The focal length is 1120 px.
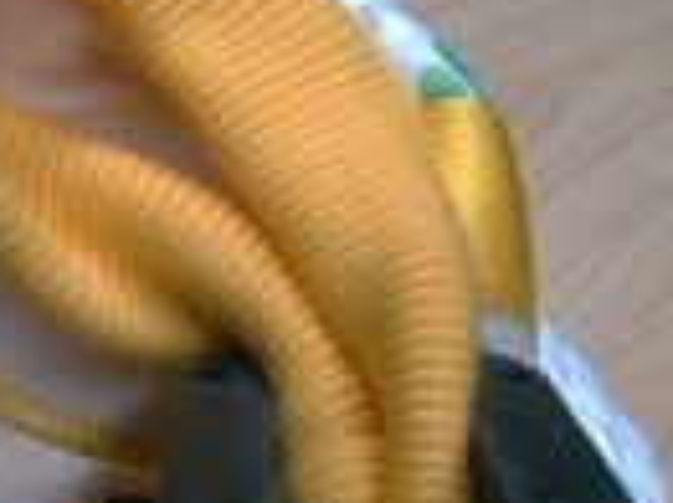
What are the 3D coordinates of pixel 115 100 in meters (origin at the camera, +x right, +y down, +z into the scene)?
(-0.023, -0.016, 0.117)

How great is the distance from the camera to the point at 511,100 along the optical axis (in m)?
0.371

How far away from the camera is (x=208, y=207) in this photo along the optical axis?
0.362ft

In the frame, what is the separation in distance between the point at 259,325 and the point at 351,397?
0.039 ft

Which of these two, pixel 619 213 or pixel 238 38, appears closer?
pixel 238 38

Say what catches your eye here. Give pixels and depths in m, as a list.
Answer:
- cloth (177, 223): 0.109 m

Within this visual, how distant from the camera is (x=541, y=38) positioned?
39.9cm

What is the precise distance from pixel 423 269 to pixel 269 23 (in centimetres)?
2.8

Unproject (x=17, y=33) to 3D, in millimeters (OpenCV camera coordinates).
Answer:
(-32, -22, 111)

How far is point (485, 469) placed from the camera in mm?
88

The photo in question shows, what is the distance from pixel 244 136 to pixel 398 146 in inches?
0.63

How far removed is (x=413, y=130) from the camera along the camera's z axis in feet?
0.387

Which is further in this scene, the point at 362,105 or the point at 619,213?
the point at 619,213

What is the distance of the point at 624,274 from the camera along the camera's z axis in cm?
32.6

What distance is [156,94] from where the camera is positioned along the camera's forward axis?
0.117m

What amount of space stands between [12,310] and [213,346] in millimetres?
23

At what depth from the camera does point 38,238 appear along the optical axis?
0.346ft
